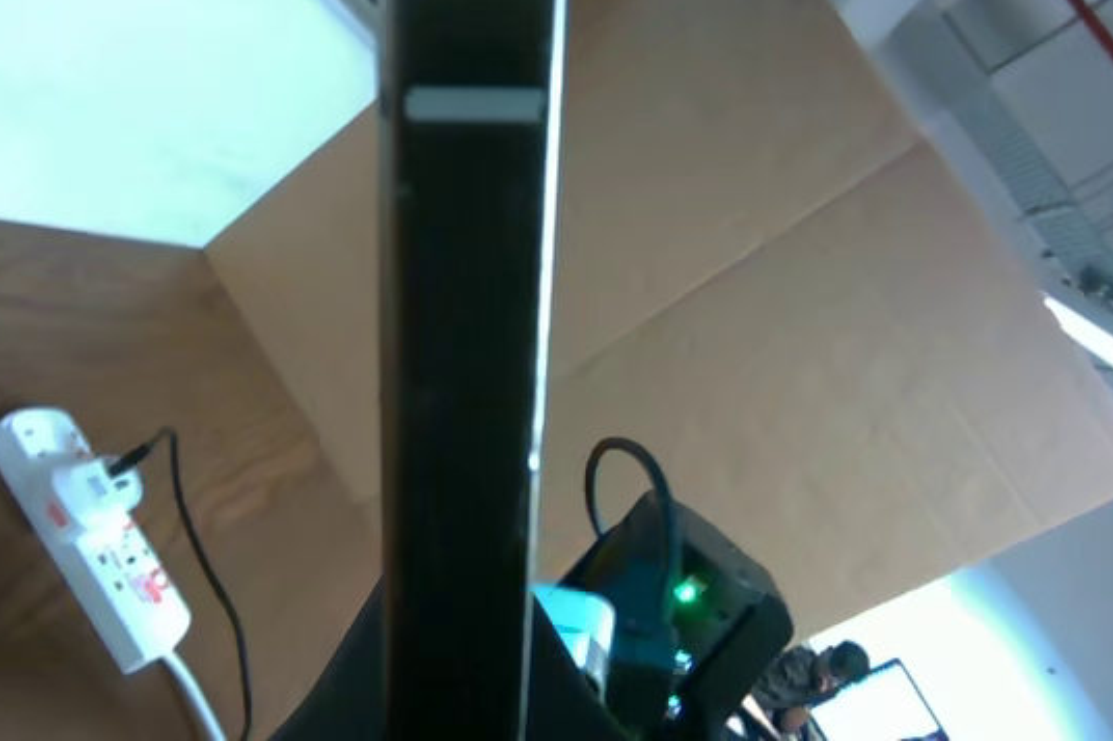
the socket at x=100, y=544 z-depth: 484 mm
